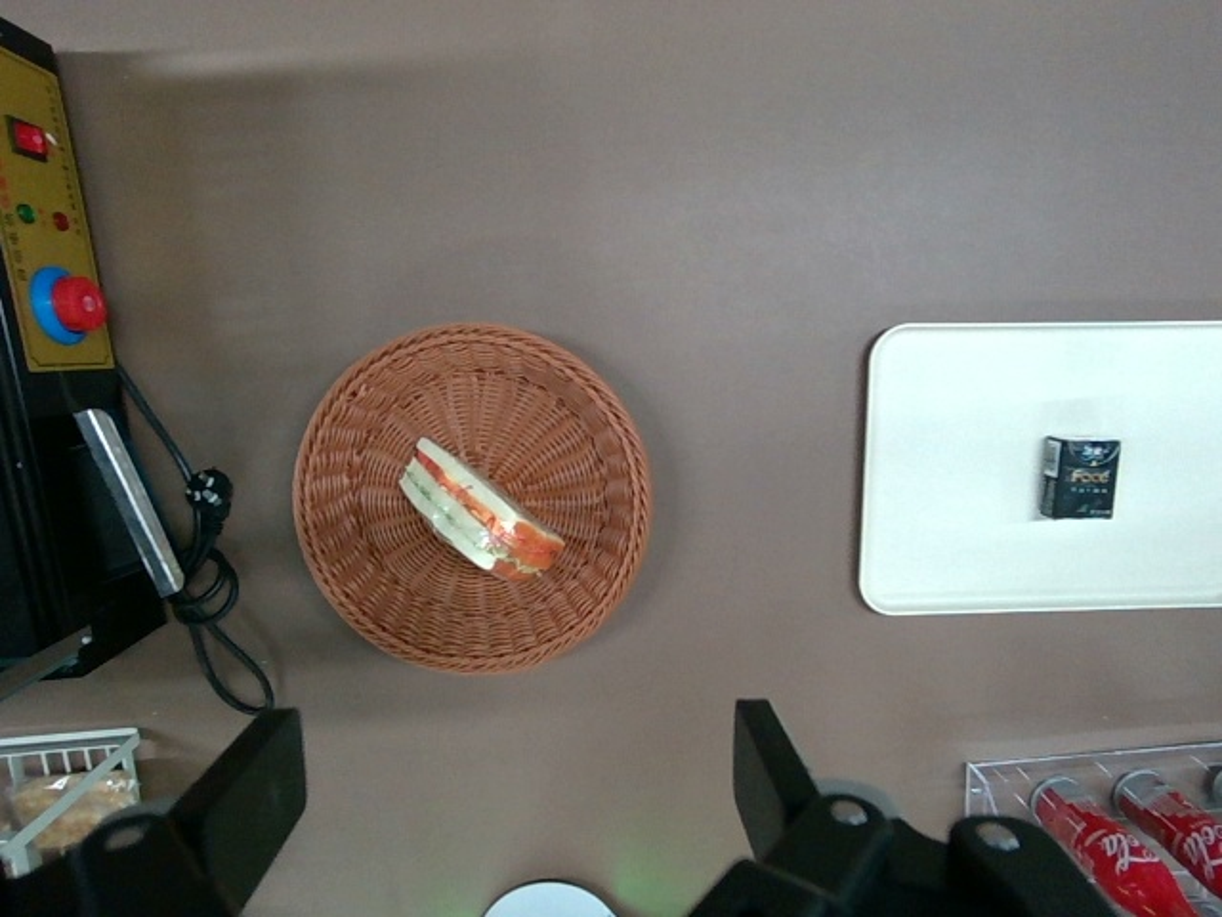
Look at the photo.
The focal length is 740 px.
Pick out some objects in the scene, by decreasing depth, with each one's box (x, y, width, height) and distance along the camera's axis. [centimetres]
- clear plastic bin: [964, 741, 258, 174]; 72.4 cm
- white plastic basket: [0, 728, 139, 149]; 68.7 cm
- bread package: [10, 772, 127, 80]; 66.9 cm
- white rectangular tray: [859, 321, 363, 294]; 66.1 cm
- small black box: [1039, 436, 82, 84]; 64.8 cm
- round wicker basket: [294, 325, 357, 347]; 63.9 cm
- red soda can: [1031, 778, 164, 139]; 63.3 cm
- black and yellow machine: [0, 19, 164, 657]; 56.7 cm
- wrapped sandwich: [399, 437, 164, 144]; 56.1 cm

